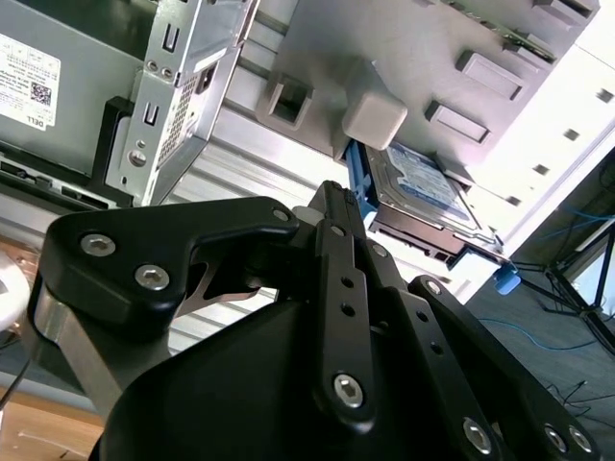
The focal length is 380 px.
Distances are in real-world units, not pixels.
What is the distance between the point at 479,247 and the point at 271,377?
0.210m

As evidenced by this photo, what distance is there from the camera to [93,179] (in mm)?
210

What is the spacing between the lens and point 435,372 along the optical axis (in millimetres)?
76

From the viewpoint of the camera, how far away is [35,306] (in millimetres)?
82

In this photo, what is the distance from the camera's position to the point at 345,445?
2.41 inches

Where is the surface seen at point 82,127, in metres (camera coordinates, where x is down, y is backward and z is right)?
(-0.056, -0.206, -0.123)

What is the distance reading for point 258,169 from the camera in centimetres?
38.9

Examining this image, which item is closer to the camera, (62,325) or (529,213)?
(62,325)

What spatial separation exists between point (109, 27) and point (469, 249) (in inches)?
9.74

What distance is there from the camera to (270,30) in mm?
321

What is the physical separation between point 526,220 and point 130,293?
43.3cm

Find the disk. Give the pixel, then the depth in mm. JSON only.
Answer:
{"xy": [423, 187], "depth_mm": 279}

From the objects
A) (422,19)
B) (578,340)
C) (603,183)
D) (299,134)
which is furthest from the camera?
(578,340)

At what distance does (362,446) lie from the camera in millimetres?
63

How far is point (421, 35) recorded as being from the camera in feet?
1.023

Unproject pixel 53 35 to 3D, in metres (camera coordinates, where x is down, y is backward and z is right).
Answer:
(-0.094, -0.183, -0.123)

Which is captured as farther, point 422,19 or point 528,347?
point 528,347

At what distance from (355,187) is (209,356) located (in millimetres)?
208
